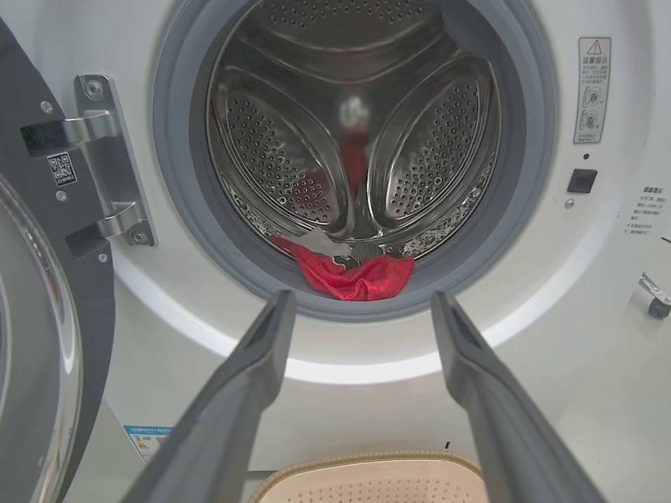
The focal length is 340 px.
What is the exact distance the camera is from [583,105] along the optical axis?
0.767 feet

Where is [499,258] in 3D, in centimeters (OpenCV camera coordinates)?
(15.9, 0.7, 32.0)

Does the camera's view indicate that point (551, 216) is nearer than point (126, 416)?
Yes

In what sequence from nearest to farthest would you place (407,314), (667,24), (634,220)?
(667,24)
(634,220)
(407,314)

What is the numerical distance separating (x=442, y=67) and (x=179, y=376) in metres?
0.429

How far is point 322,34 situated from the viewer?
264 mm

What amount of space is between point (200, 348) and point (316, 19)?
34.1cm

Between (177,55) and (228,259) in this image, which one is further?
(228,259)

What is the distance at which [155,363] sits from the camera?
0.411 metres

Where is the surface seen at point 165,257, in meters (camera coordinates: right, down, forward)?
(-0.162, 0.006, 0.344)

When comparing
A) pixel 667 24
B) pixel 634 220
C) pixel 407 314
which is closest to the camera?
pixel 667 24

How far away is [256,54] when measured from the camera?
0.279m

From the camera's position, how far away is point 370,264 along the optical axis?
0.346 meters

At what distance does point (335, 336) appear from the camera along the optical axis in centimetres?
39.4

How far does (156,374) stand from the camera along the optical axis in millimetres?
423

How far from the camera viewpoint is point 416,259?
1.102ft

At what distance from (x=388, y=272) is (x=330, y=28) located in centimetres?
21.6

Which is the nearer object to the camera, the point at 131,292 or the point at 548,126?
the point at 548,126

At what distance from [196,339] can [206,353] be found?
0.023m

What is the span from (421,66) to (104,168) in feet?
0.885

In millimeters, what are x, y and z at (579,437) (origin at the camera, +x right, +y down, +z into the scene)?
(462, 357, 606)

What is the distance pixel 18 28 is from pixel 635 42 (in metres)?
0.418

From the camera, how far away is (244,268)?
34.9 centimetres
